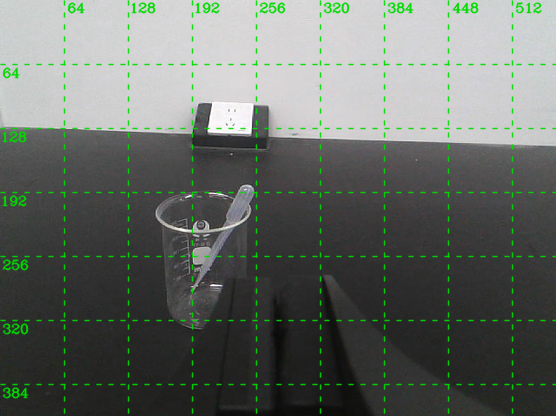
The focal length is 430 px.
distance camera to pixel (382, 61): 83.1 centimetres
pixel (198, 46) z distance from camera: 82.9 centimetres
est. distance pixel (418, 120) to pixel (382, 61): 14.3 centimetres
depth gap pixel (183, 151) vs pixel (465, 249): 30.8 centimetres
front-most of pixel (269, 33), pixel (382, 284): pixel (382, 284)
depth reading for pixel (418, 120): 87.8 centimetres
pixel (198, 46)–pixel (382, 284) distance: 61.4 centimetres
